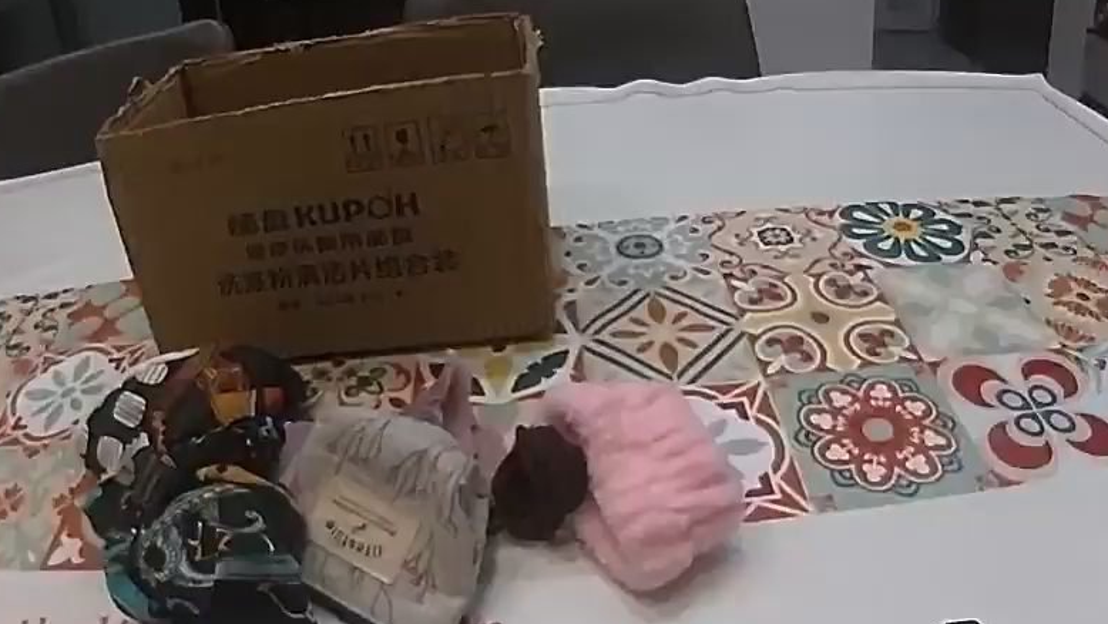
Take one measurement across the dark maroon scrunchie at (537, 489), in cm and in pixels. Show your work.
Physical span: about 4.9 cm
Edges: (536, 541), (544, 425)
Span in pixels = sqrt((544 - 536)^2 + (541 - 425)^2) = 116 px
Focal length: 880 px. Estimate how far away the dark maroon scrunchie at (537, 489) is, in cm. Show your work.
Distance from the camera = focal length * physical span / span in pixels = 880 * 4.9 / 116 = 37.2 cm
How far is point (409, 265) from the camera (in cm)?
45.0
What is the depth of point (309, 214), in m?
0.428
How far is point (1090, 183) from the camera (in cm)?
61.3
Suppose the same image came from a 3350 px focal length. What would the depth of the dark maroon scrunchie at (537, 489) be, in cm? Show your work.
Distance from the camera = focal length * physical span / span in pixels = 3350 * 4.9 / 116 = 141.5 cm
